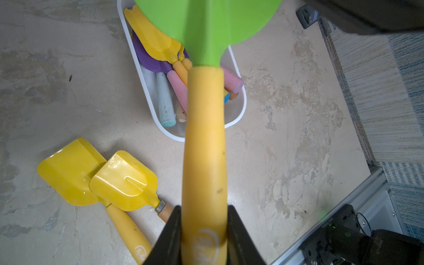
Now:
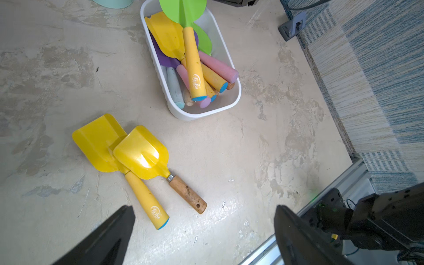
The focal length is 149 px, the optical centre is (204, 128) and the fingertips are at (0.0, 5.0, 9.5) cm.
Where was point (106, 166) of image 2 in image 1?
[83, 199]
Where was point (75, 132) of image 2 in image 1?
[42, 162]
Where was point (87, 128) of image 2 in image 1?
[58, 157]
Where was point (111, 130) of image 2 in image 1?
[88, 156]
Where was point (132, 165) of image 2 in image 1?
[113, 197]
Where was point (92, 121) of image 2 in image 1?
[64, 147]
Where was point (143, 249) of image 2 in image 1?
out of view
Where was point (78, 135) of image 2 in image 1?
[45, 167]
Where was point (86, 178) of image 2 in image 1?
[61, 212]
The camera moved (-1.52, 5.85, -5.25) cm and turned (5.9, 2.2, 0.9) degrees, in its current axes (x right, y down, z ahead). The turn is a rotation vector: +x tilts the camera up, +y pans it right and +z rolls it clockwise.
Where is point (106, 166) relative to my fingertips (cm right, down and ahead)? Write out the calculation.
Match in image 1: (83, 199)
Lens distortion: small
Corrected for the turn = (83, 199) rotated by (-5.9, -2.2, -0.9) degrees = (67, 224)
Disparity in y = 224 - 166 = 58 px
Pixels from centre = 224 - 128 = 96 px
Depth = (focal length * move down - pixels from centre * move ahead) / disparity = (149 * 5.85 - 96 * (-5.25)) / 58 = (871.65 - (-504)) / 58 = 1375.65 / 58 = 23.7 cm
Right of the camera ~ -15.7 cm
Down from the camera ~ 5.7 cm
From the fingertips = (right, down, depth) - fingertips = (-15.7, 5.7, 23.7) - (0.0, 5.0, 9.5) = (-15.7, 0.7, 14.2) cm
Would the fingertips close on that exact spot? no
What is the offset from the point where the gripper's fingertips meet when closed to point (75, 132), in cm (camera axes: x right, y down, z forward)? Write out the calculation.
Match in image 1: (42, 162)
Lens distortion: small
Corrected for the turn = (42, 162) rotated by (-5.9, -2.2, -0.9) degrees = (24, 183)
Disparity in x = 24 - 75 = -51 px
Pixels from centre = 24 - 204 = -180 px
Depth = (focal length * move right - pixels from centre * move ahead) / disparity = (149 * (-1.52) - (-180) * (-5.25)) / (-51) = (-226.48 - 945) / (-51) = -1171.48 / (-51) = 23.0 cm
Right of the camera ~ -20.1 cm
Down from the camera ~ 0.5 cm
From the fingertips = (right, down, depth) - fingertips = (-20.1, 0.5, 23.0) - (0.0, 5.0, 9.5) = (-20.1, -4.5, 13.5) cm
Would the fingertips close on that exact spot? no
